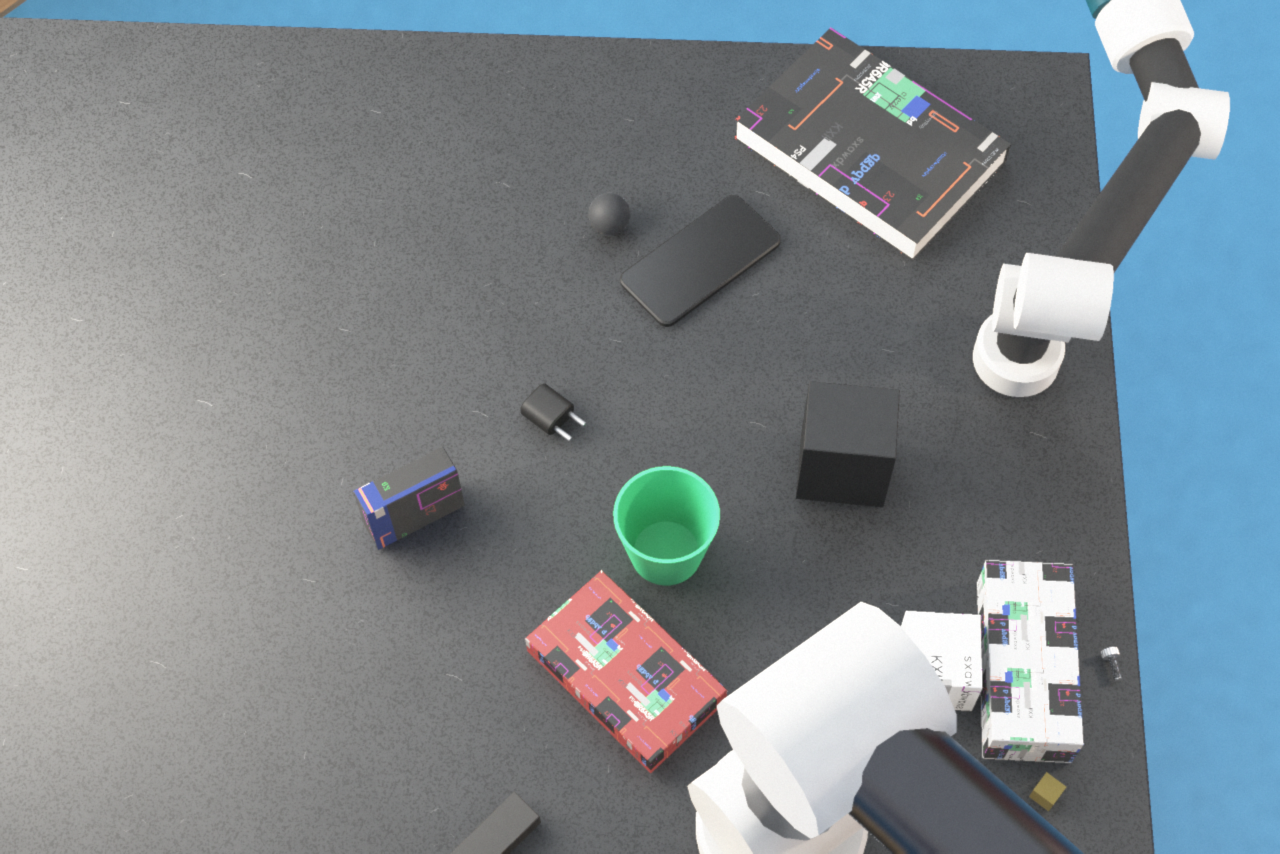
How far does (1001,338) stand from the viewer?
162.2 cm

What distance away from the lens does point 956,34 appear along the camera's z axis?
2701 mm

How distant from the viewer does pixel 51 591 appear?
1573mm

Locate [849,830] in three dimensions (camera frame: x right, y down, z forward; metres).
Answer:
(0.156, 0.300, 1.368)

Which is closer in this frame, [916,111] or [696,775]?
[696,775]

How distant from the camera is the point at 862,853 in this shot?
143.2cm

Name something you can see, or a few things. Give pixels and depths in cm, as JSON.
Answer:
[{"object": "box", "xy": [848, 444], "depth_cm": 152.3}]

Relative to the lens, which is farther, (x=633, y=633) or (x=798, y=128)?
(x=798, y=128)

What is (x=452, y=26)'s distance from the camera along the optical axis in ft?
8.91

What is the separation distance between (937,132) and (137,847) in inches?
37.96

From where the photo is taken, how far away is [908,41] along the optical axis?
8.845 feet

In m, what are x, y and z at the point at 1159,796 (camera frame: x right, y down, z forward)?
(0.614, 0.437, 2.173)

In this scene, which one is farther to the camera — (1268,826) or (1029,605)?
(1268,826)

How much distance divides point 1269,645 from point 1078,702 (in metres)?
0.90

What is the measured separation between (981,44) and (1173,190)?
1.173 ft

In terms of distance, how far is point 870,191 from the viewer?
5.646 feet

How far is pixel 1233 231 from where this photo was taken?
253.9 cm

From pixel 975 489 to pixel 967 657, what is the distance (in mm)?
188
